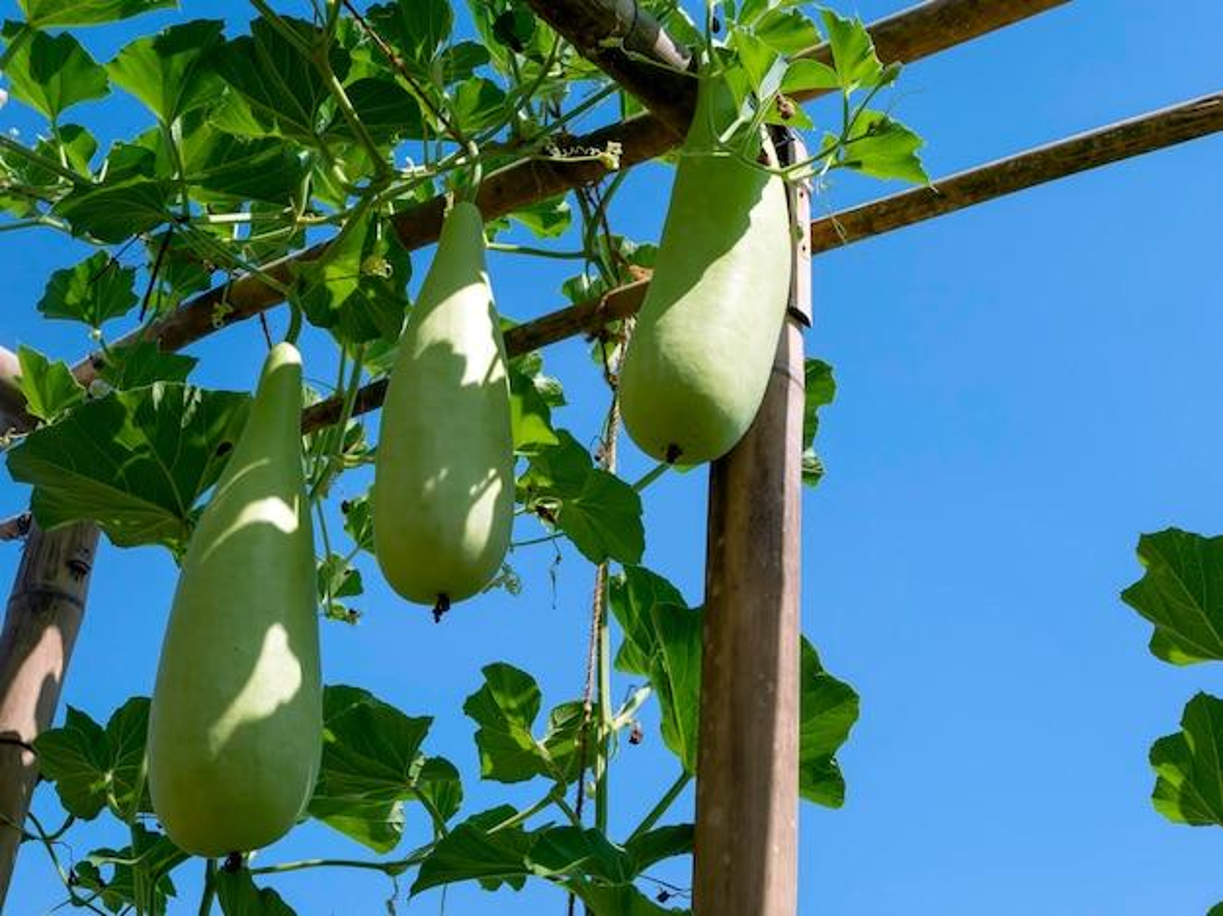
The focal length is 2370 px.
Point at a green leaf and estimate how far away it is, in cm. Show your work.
Location: (663, 653)
Opposite edges: (635, 567), (694, 772)
Size in the image = √((694 − 635)² + (772 − 567)²) = 213 px
Actual size ≈ 18.0 cm
Distance = focal length × actual size ÷ size in the image = 2370 × 18.0 ÷ 213 = 200.3 cm
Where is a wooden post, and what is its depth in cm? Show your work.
Location: (753, 645)
Opposite edges: (735, 915), (794, 147)
Size in the image = √((794 − 735)² + (915 − 147)²) = 770 px
Actual size ≈ 58.3 cm
Distance = focal length × actual size ÷ size in the image = 2370 × 58.3 ÷ 770 = 179.4 cm
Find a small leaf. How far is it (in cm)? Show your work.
Location: (823, 729)
Opposite edges: (805, 637), (825, 805)
Size in the image = √((825 − 805)² + (805 − 637)²) = 169 px
Actual size ≈ 14.3 cm
Distance = focal length × actual size ÷ size in the image = 2370 × 14.3 ÷ 169 = 200.5 cm
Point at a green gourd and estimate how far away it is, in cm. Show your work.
Location: (243, 645)
Opposite edges: (219, 852), (282, 344)
Size in the image = √((282 − 219)² + (852 − 344)²) = 512 px
Actual size ≈ 34.3 cm
Distance = focal length × actual size ÷ size in the image = 2370 × 34.3 ÷ 512 = 158.8 cm
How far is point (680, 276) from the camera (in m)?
1.737
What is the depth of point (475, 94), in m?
2.302
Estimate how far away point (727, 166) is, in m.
1.830
